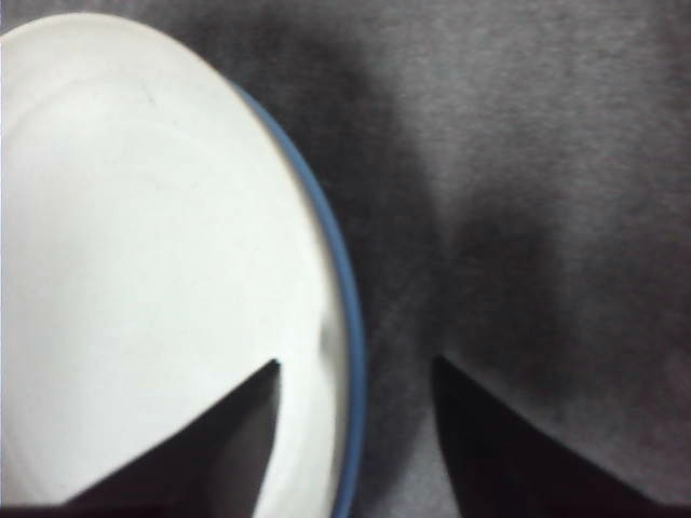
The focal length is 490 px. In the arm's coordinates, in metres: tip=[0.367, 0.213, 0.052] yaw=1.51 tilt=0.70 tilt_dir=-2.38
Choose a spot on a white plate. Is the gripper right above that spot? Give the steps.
White plate: at (174, 259)
Going straight down, the gripper lands at: (357, 374)
Gap right in the image: about -0.070 m
Gap up in the image: about 0.031 m
Image right, in the arm's axes = (cos(yaw), sin(yaw)) = (cos(1.51), sin(1.51)) = (0.061, 0.998)
Image up, in the arm's axes = (-sin(yaw), cos(yaw)) = (-0.998, 0.061)
Move = gap right * image right + gap up * image up = -0.070 * (0.061, 0.998) + 0.031 * (-0.998, 0.061) = (-0.035, -0.068) m
Target = tip + move = (0.367, 0.213) + (-0.035, -0.068) = (0.332, 0.145) m
Distance to move = sqrt((-0.035)^2 + (-0.068)^2) = 0.076 m
Lined up (within 0.02 m)? 0.076 >= 0.02, so no
